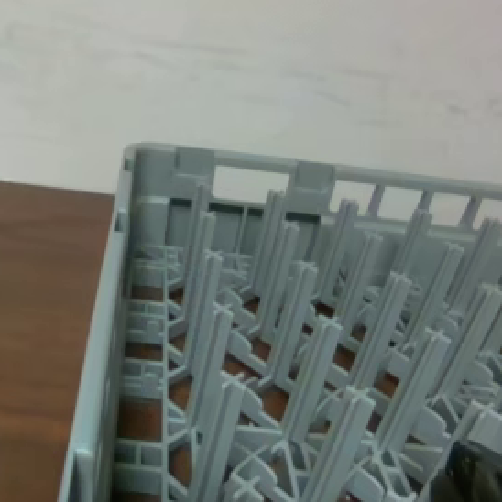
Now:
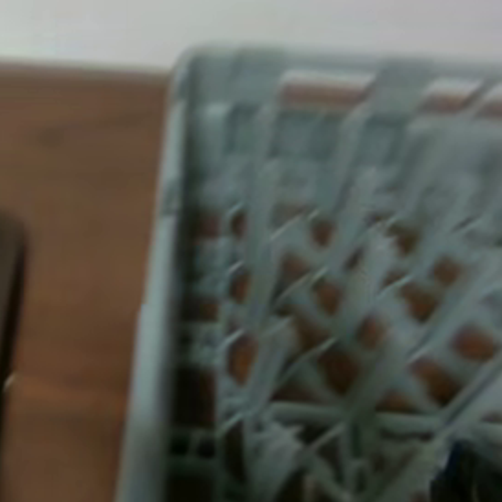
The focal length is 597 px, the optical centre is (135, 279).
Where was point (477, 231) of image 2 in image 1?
[386, 308]
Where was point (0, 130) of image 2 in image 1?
out of view
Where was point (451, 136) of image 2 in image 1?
[355, 227]
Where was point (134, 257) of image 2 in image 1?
[79, 318]
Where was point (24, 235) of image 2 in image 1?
out of view
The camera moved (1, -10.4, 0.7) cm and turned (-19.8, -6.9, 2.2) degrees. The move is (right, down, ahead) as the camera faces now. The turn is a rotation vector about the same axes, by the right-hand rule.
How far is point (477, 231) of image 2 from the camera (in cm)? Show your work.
In image 1: (386, 308)
Lens distortion: small
Corrected for the turn = (386, 308) rotated by (19.8, 6.9, -2.2) degrees = (488, 78)
Parallax in y = 78 - 231 = -153 px
Pixels from centre = 78 - 279 = -201 px
Depth = (focal length · move down - pixels from centre · move ahead) / parallax = (597 · (-10.4) - (-201) · 0.7) / (-153) = (-6208.8 - (-140.7)) / (-153) = -6068.1 / (-153) = 39.7 cm
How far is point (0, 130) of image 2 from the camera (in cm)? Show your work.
In image 1: out of view, so can't triangulate
Depth by eye ≈ 50.1 cm
